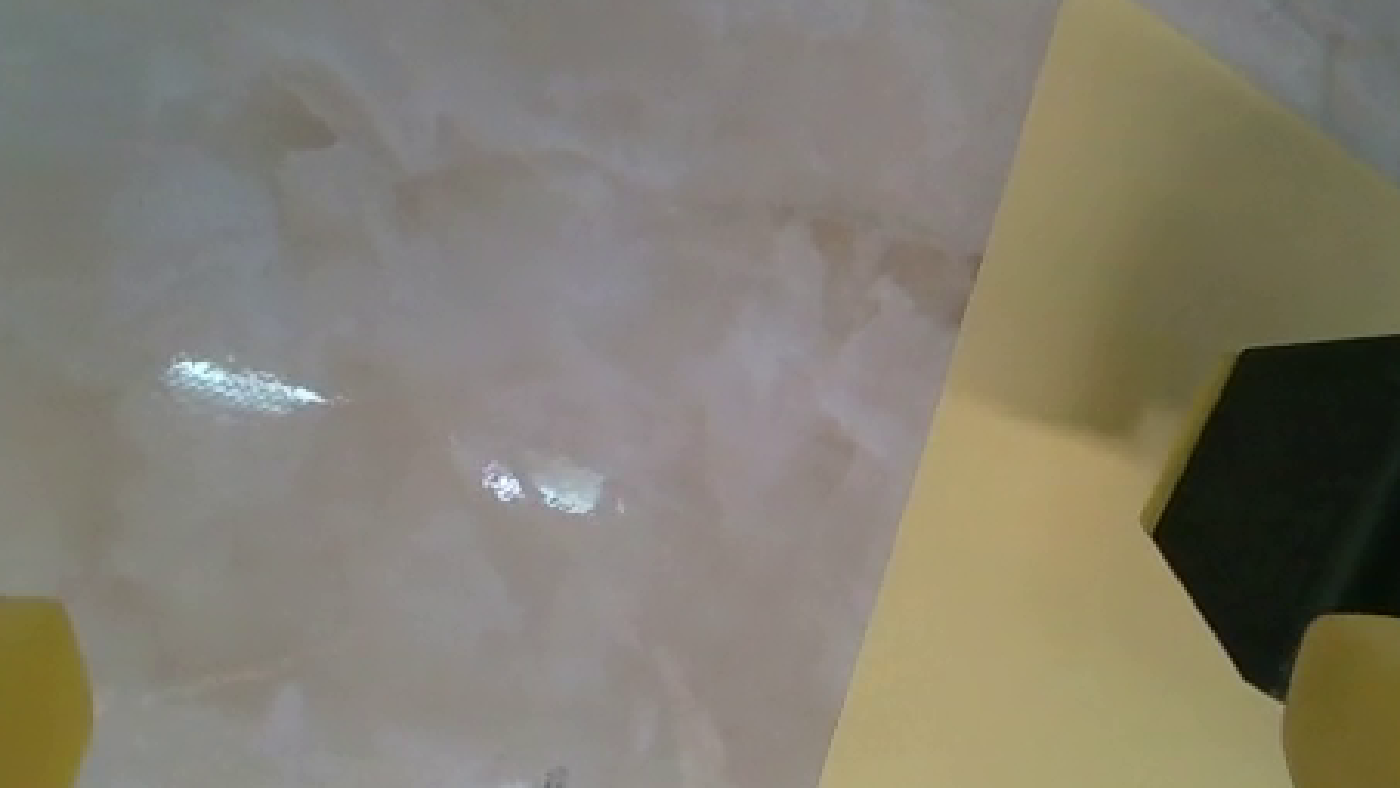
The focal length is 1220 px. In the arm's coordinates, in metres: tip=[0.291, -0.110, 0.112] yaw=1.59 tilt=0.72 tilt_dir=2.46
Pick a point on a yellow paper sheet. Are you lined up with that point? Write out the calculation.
Yellow paper sheet: pixel (1052, 783)
Where the gripper would land, going straight down: (349, 494)
Offset right in the picture ≈ 0.138 m
Offset up in the picture ≈ -0.064 m
Picture right, in the arm's axes = (cos(yaw), sin(yaw)) = (cos(1.59), sin(1.59)) = (-0.019, 1.000)
Picture up, in the arm's axes = (-sin(yaw), cos(yaw)) = (-1.000, -0.019)
Move = offset right × picture right + offset up × picture up = 0.138 × (-0.019, 1.000) + (-0.064) × (-1.000, -0.019) = (0.061, 0.139) m
Goal = tip + move = (0.291, -0.110) + (0.061, 0.139) = (0.352, 0.029) m
Length of the move = √(0.061² + 0.139²) = 0.152 m
Lined up (within 0.02 m)? 0.152 ≥ 0.02, so no
